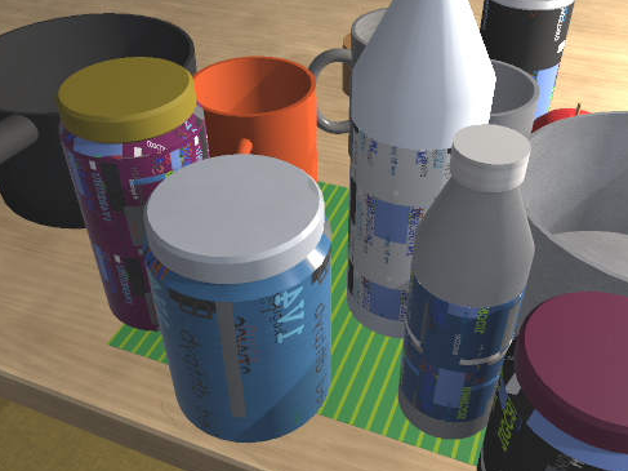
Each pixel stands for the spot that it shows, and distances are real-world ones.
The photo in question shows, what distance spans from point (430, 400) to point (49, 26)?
430mm

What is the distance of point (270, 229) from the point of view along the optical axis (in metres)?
0.285

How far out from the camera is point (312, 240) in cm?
29.0

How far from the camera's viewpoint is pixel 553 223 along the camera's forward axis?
0.466 metres

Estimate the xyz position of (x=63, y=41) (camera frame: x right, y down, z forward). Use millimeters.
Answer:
(-209, -161, 563)

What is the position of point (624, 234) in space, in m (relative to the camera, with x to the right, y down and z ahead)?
(0.216, -0.001, 0.472)

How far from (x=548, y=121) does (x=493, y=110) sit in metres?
0.051

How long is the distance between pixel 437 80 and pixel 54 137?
0.263 meters

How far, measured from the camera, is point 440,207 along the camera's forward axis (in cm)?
28.4

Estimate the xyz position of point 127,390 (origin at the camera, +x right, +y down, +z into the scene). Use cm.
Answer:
(-10.5, 8.7, 37.8)

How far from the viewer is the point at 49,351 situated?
1.314 ft

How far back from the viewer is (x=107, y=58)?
581 millimetres

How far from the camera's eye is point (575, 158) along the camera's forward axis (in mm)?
435

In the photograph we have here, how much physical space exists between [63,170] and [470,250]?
30.0 cm

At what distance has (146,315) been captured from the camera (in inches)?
15.57

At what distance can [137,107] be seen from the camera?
32.3 cm
